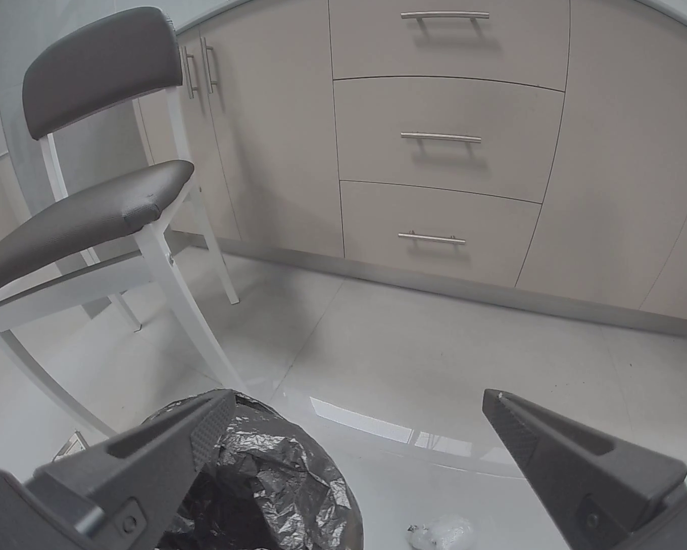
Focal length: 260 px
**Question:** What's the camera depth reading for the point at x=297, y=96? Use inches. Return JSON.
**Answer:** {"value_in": 19.9}

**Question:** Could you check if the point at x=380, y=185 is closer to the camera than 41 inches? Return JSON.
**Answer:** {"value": true}

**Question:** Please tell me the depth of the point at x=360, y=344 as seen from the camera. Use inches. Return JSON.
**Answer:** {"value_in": 24.6}

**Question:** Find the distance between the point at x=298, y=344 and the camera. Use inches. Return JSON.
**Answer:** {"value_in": 25.1}

